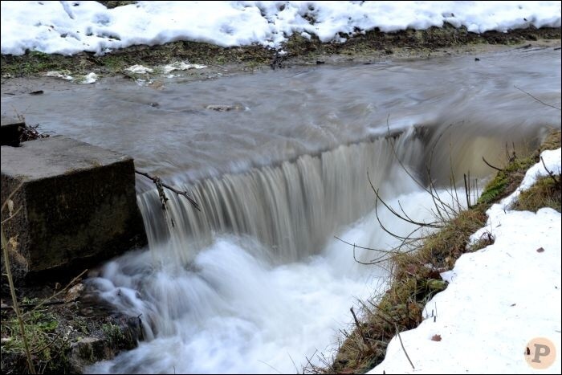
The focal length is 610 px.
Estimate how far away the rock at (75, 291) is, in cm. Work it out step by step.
Endpoints: (64, 299), (83, 286)
Actual span ~ 16.3 cm
Span in pixels = sqrt((83 - 64)**2 + (299 - 286)**2) = 23 px
Distance = focal length * actual span / span in pixels = 610 * 16.3 / 23 = 432.3 cm
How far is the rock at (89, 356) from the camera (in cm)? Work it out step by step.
Endpoints: (71, 363), (105, 344)
Actual span ~ 23.4 cm
Span in pixels = sqrt((105 - 71)**2 + (363 - 344)**2) = 39 px
Distance = focal length * actual span / span in pixels = 610 * 23.4 / 39 = 366.0 cm
